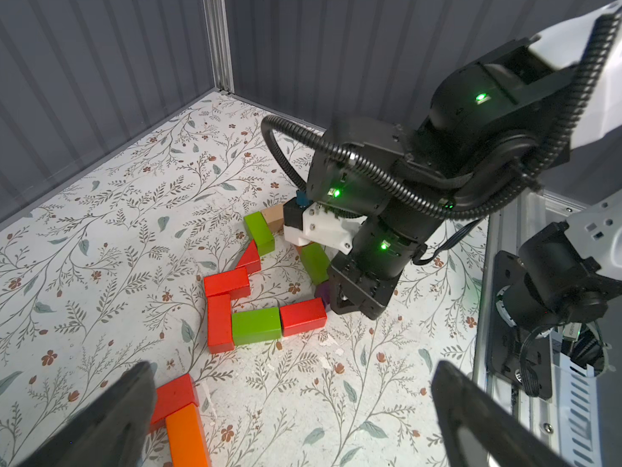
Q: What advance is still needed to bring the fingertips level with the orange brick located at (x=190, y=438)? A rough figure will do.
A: Estimated 9 centimetres.
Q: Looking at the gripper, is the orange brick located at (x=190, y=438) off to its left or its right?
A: I'm going with left.
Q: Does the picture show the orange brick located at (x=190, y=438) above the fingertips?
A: No.
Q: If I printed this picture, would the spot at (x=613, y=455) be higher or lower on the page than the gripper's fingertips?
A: The spot at (x=613, y=455) is lower in the picture.
